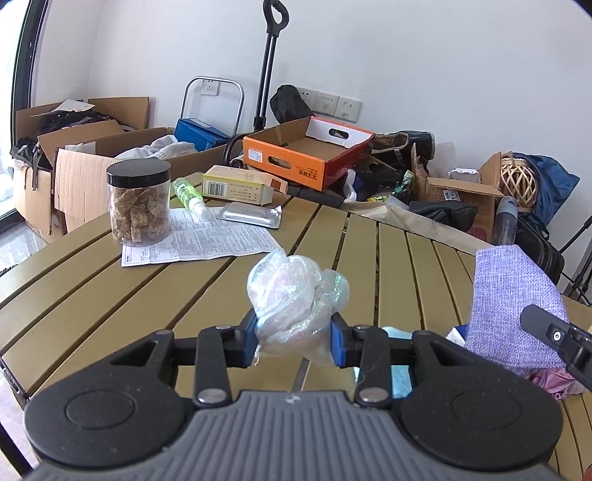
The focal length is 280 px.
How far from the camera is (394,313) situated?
0.300 meters

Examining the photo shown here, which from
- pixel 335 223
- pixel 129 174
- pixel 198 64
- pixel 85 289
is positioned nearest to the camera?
pixel 85 289

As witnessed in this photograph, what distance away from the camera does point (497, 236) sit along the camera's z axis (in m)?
0.596

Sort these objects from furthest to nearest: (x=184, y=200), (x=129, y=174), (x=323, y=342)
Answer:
1. (x=184, y=200)
2. (x=129, y=174)
3. (x=323, y=342)

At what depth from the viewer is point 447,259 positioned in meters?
0.461

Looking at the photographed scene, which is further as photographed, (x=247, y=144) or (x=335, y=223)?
(x=247, y=144)

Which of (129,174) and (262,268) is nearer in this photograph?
(262,268)

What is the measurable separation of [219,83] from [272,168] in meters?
0.702

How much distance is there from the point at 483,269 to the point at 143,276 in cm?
32.7

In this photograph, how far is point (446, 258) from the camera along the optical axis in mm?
460

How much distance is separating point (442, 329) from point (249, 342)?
273 mm

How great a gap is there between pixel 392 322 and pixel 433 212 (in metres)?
0.357

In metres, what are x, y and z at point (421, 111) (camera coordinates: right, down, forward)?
(0.479, -0.512, 0.874)

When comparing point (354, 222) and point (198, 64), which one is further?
point (198, 64)

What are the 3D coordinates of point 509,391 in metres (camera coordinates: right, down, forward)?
(0.056, 0.038, 0.048)

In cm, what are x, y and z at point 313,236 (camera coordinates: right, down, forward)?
(3.0, -1.7, 43.1)

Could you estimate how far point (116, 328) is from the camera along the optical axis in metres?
0.201

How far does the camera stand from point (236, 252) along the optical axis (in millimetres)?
345

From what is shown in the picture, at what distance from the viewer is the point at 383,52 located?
2.652 ft

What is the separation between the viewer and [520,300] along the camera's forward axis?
150mm

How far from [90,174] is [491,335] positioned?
0.872m

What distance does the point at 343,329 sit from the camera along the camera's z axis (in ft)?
0.354

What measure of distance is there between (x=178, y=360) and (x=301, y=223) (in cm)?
38.8
